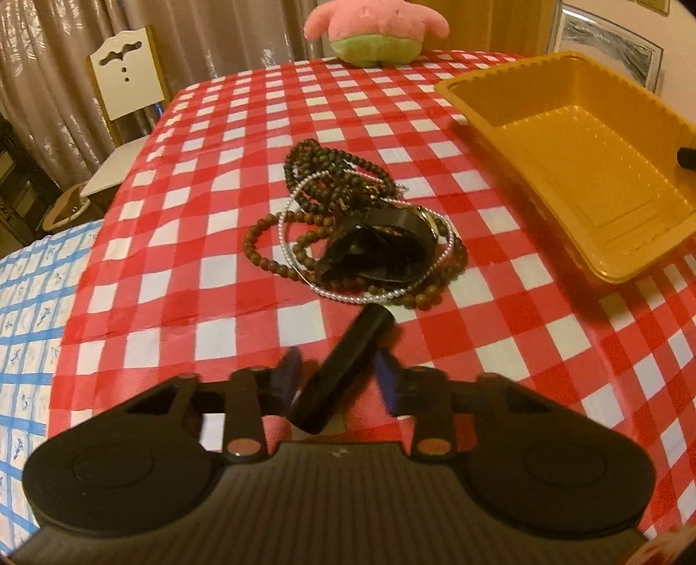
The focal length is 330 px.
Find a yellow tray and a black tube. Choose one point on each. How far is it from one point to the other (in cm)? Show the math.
Yellow tray: at (593, 144), depth ≈ 23.5 cm
Black tube: at (322, 393), depth ≈ 14.5 cm
Offset across the image ≈ 32.8 cm
Depth offset = 23.5 − 14.5 = 9.0 cm
Distance = √(offset across the image² + depth offset²) = √(32.8² + 9.0²) = 34.0 cm
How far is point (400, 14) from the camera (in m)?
0.376
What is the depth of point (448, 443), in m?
0.060
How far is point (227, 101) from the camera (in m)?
0.422
